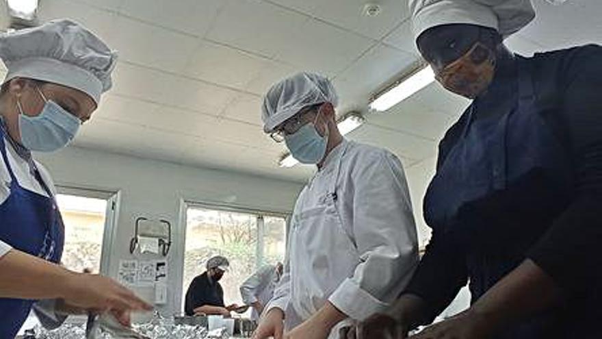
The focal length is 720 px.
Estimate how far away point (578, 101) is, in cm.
137.9
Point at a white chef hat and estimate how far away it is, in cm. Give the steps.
Position in the image: (295, 97)
Edges: (261, 114), (330, 81)
Size in the image = √((330 - 261)² + (114 - 81)²) = 76 px
True size ≈ 20.5 cm
Depth = focal length × true size / size in the image = 720 × 20.5 / 76 = 194.2 cm
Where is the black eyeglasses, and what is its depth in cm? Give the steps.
Position in the image: (293, 124)
Edges: (272, 139), (321, 103)
Size in the image = √((321 - 272)² + (139 - 103)²) = 61 px
True size ≈ 16.3 cm
Depth = focal length × true size / size in the image = 720 × 16.3 / 61 = 192.4 cm
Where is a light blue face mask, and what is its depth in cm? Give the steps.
Position in the image: (48, 127)
Edges: (19, 130), (81, 123)
Size in the image = √((81 - 19)² + (130 - 123)²) = 62 px
True size ≈ 16.1 cm
Depth = focal length × true size / size in the image = 720 × 16.1 / 62 = 187.0 cm
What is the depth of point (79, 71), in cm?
187.8
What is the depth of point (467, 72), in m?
1.547
